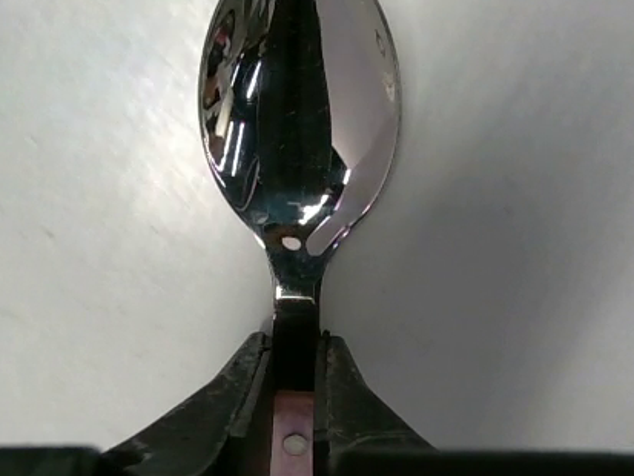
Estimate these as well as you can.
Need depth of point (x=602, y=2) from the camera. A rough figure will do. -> The camera is 5 inches from point (x=602, y=2).
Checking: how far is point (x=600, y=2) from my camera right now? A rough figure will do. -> I'd estimate 5 inches.
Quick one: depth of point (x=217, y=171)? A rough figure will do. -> Roughly 5 inches.
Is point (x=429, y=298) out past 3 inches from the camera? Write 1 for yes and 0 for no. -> 1
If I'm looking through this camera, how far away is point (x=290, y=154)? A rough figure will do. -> 5 inches or so.
